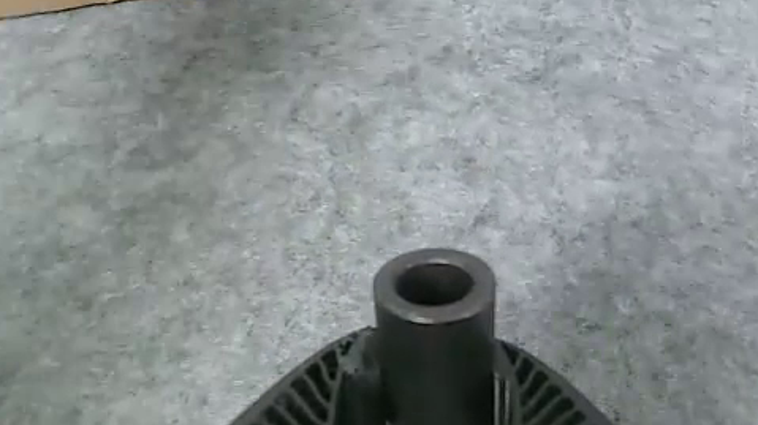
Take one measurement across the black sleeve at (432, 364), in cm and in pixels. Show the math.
Actual size ≈ 1.9 cm
Opposite edges: (379, 364), (494, 364)
Apparent size = 494 − 379 = 115 px
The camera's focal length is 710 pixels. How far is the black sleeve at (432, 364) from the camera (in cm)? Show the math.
Depth = focal length × actual size ÷ apparent size = 710 × 1.9 ÷ 115 = 11.7 cm
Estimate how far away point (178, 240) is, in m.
0.25
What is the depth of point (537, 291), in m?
0.25
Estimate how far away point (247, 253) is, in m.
0.25
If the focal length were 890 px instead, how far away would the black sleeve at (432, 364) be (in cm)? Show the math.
Depth = focal length × actual size ÷ apparent size = 890 × 1.9 ÷ 115 = 14.7 cm
